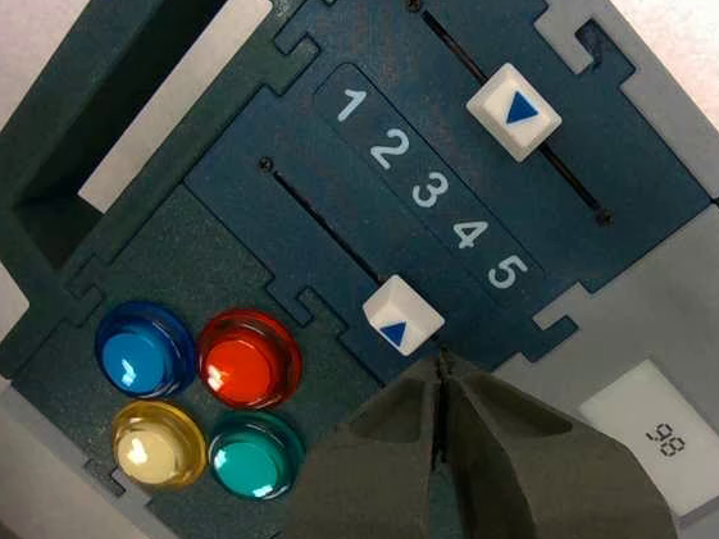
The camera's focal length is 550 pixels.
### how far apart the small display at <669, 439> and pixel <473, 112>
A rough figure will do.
Roughly 4 in in a straight line.

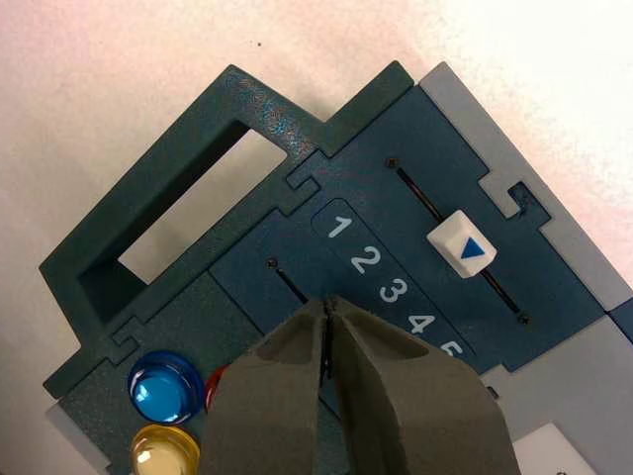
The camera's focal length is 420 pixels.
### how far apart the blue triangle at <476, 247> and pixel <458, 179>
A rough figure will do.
Roughly 1 in in a straight line.

